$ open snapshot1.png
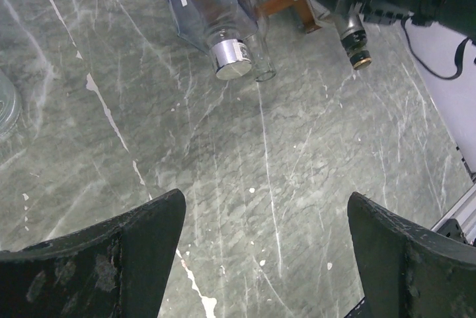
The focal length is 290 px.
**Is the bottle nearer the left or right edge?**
Left

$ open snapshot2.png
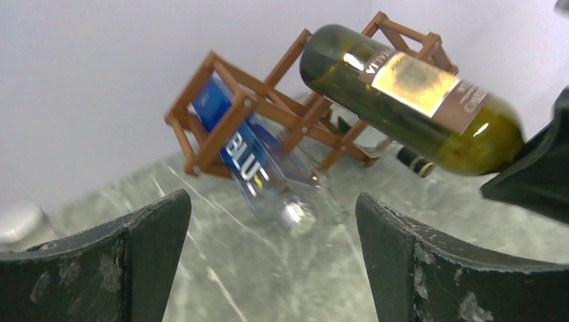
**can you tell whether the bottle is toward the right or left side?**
Right

